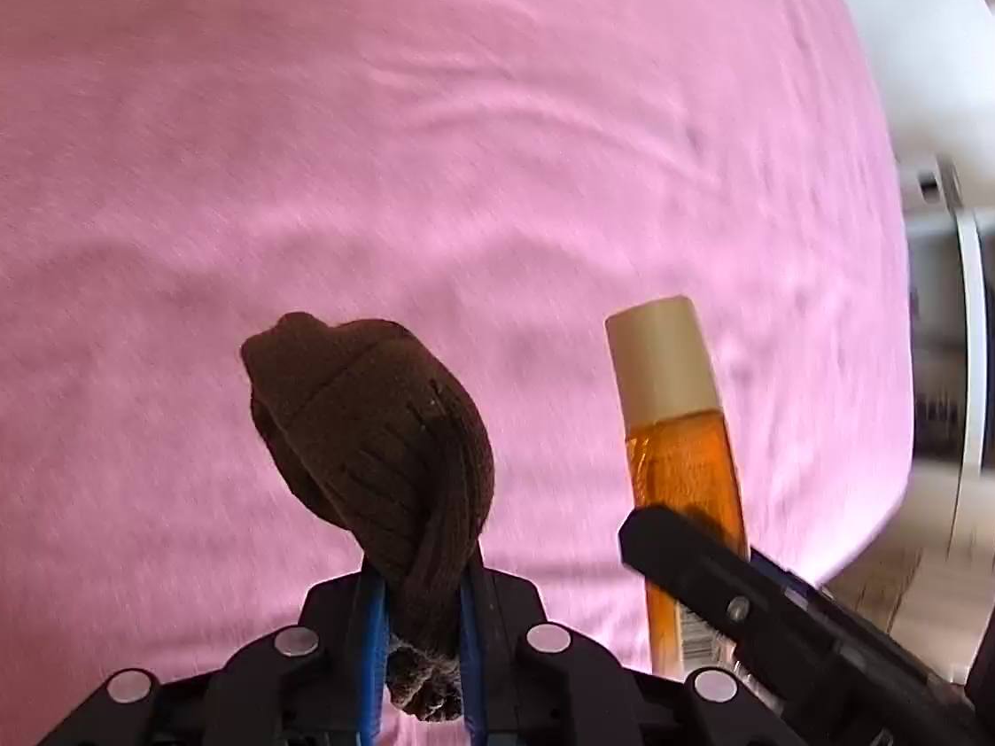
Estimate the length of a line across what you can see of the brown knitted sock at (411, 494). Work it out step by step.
Physical size ≈ 2.9 cm
Opposite edges: (345, 528), (491, 455)
Apparent size = sqrt((491 - 345)^2 + (528 - 455)^2) = 163 px
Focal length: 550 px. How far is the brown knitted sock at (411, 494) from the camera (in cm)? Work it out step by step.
Depth = focal length * physical size / apparent size = 550 * 2.9 / 163 = 9.8 cm
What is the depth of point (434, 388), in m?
0.099
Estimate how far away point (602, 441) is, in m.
0.303
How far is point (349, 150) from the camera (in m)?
0.236
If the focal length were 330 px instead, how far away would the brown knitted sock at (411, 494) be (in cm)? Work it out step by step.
Depth = focal length * physical size / apparent size = 330 * 2.9 / 163 = 5.9 cm
